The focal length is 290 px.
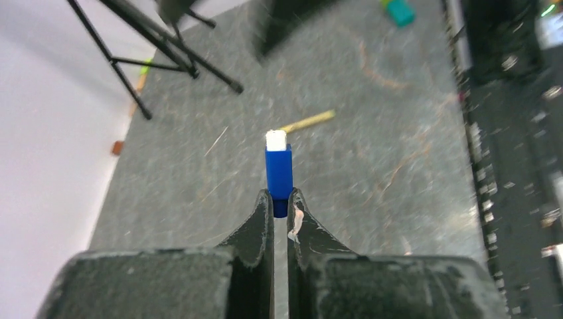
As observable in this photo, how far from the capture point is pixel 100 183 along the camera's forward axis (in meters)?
0.666

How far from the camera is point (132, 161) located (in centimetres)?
64.2

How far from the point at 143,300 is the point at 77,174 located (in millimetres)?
745

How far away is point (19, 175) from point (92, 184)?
0.130 metres

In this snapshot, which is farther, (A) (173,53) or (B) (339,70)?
(A) (173,53)

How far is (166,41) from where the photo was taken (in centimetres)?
51.5

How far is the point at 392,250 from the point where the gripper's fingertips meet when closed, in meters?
0.223

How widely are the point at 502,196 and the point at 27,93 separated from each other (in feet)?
2.652

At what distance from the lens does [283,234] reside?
0.291 feet

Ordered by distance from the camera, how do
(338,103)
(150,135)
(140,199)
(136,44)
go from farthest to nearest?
(136,44)
(150,135)
(140,199)
(338,103)

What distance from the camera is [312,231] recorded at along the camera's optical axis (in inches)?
3.52

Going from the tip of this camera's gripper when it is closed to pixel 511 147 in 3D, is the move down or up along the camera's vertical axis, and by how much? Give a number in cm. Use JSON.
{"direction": "up", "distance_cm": 3.2}

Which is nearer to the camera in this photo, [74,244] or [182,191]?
[182,191]

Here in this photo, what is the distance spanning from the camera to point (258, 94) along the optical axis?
1.716 ft

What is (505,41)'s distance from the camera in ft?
1.095

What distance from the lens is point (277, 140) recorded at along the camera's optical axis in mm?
130

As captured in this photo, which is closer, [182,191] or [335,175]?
[335,175]

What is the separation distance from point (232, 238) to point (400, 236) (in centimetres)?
28.1

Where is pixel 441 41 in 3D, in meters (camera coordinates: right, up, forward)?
(0.211, 0.162, 0.387)

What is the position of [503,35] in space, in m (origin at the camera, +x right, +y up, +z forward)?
(0.259, 0.148, 0.338)

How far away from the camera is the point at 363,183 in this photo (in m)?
0.364

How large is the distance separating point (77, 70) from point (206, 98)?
33.1cm

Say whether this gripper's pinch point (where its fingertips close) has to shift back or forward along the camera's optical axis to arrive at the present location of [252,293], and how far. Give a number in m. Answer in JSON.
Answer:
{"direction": "back", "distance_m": 0.098}

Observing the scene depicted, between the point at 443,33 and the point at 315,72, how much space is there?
0.190 meters

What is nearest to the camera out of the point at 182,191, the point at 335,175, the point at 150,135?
the point at 335,175

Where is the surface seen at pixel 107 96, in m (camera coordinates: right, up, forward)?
(-0.443, 0.158, 0.707)

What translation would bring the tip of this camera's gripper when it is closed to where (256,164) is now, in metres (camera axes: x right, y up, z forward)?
(-0.045, 0.012, 0.313)
